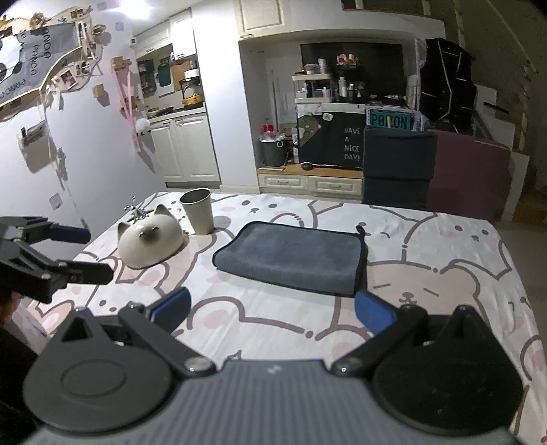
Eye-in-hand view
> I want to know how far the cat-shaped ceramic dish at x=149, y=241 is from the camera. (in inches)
21.4 in
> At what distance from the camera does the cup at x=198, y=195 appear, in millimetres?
656 mm
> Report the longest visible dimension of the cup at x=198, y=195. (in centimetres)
12.3 cm
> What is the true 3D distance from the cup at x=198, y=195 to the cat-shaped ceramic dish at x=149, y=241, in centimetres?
18.8 cm
